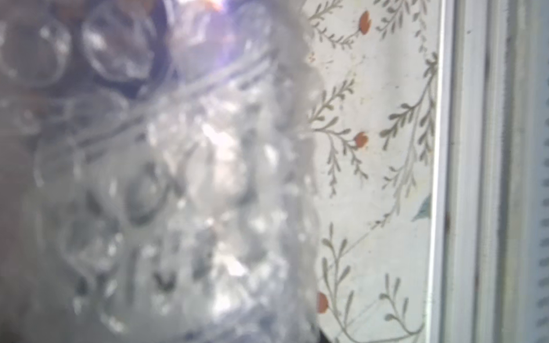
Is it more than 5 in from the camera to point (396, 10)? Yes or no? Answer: yes
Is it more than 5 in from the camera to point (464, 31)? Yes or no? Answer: yes
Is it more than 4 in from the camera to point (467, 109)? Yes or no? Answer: yes
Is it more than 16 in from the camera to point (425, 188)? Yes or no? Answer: no
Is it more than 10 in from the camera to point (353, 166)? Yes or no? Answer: no
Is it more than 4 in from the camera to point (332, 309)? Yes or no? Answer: yes
